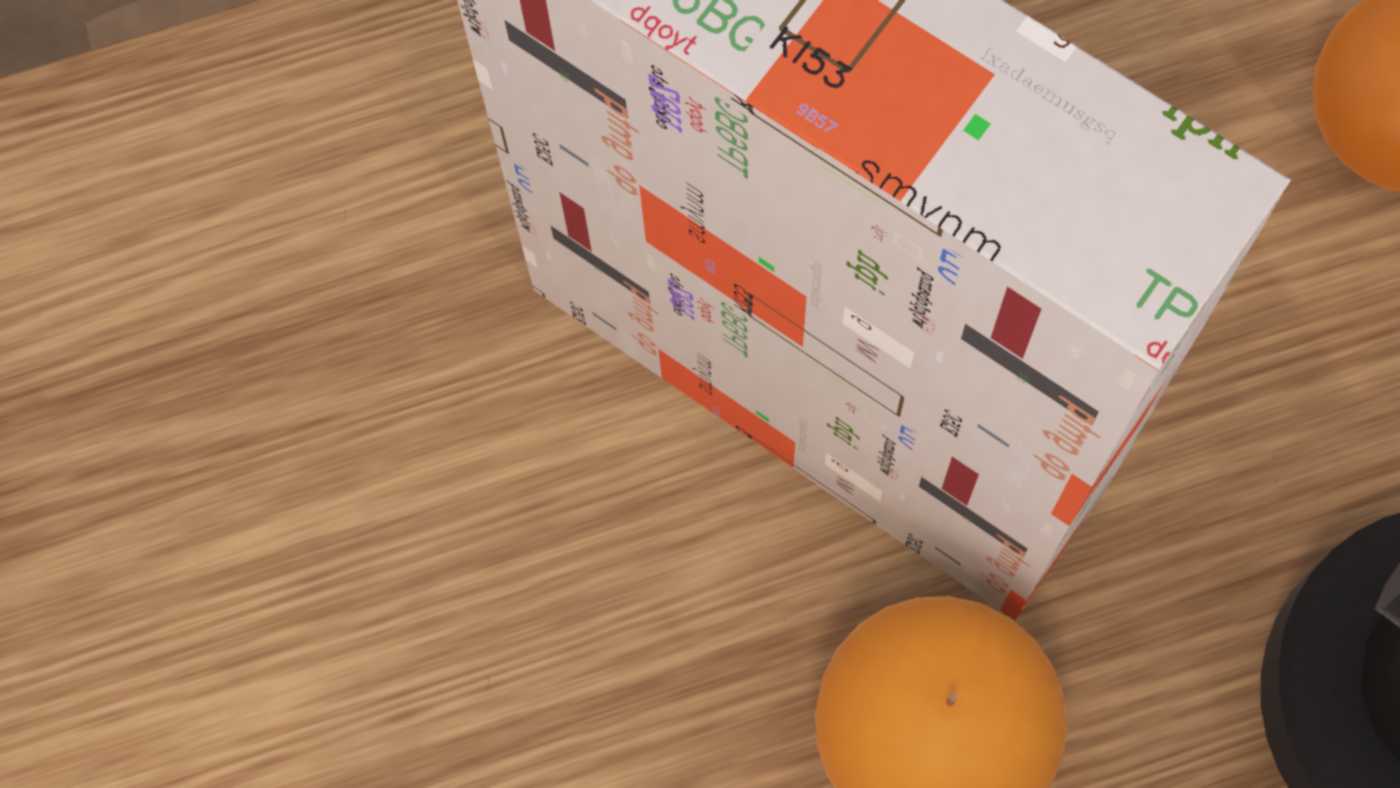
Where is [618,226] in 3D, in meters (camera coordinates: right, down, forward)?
(-0.024, -0.050, 0.668)

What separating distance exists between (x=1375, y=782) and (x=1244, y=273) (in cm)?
19.0

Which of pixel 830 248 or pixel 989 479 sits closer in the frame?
pixel 830 248

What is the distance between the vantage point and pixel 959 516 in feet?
2.289

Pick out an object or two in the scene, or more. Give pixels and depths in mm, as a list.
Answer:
- box [876, 242]: 542 mm

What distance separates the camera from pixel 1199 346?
791 millimetres

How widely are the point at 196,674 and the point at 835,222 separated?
0.327 metres

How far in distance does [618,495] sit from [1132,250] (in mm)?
309

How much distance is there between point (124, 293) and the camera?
80.5 cm

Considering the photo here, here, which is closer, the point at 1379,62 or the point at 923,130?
the point at 923,130

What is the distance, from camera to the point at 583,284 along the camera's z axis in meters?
0.750

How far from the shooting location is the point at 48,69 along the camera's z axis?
0.832 m

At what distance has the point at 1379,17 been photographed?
0.761 metres

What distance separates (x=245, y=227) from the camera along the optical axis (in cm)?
81.1

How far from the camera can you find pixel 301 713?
0.758 metres

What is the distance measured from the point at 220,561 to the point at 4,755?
9.6cm

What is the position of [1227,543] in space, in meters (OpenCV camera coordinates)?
(0.182, 0.052, 0.769)

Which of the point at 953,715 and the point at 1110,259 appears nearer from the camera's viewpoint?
the point at 1110,259
